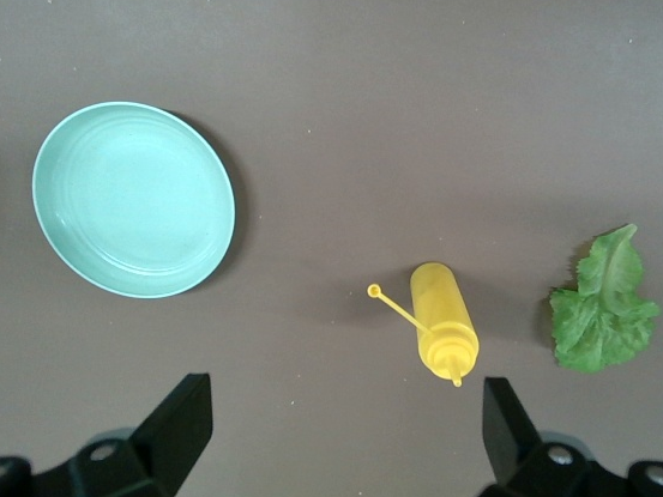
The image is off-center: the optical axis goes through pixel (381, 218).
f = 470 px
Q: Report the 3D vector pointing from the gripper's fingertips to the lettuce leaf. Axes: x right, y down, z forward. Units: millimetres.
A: (249, 39, 331)
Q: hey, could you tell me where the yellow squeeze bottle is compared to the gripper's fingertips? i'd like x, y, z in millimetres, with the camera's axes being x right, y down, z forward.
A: (60, 23, 198)
